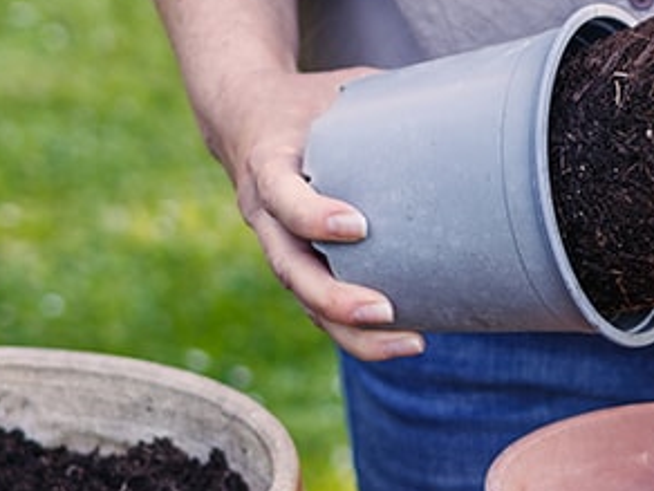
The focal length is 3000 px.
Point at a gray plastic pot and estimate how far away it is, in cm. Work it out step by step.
Pixel: (466, 189)
Opposite edges: (413, 68), (520, 328)
Apparent size = √((520 - 413)² + (328 - 68)²) = 281 px
Real size ≈ 12.4 cm
Distance from the camera = focal length · real size / apparent size = 3000 · 12.4 / 281 = 132.4 cm
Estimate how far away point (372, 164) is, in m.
1.34
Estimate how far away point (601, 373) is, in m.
1.63
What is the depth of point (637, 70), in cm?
129.8
